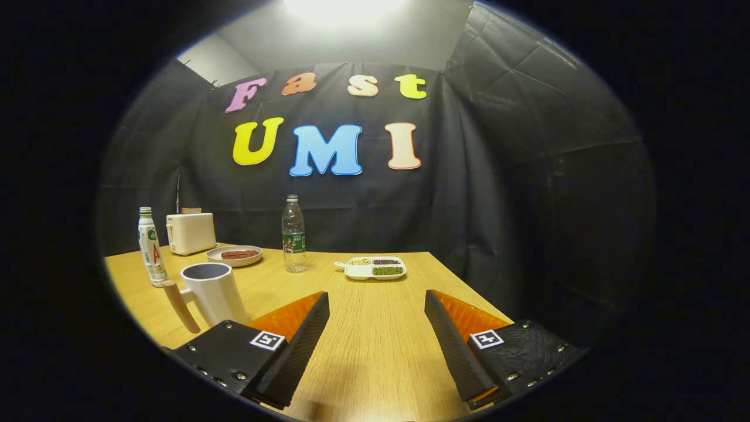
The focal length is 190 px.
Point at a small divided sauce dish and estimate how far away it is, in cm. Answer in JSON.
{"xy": [360, 271], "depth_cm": 42.2}
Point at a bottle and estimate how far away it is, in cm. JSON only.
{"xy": [293, 221], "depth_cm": 44.8}
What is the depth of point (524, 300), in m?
0.520
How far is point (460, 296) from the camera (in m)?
0.299
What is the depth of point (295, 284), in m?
0.356
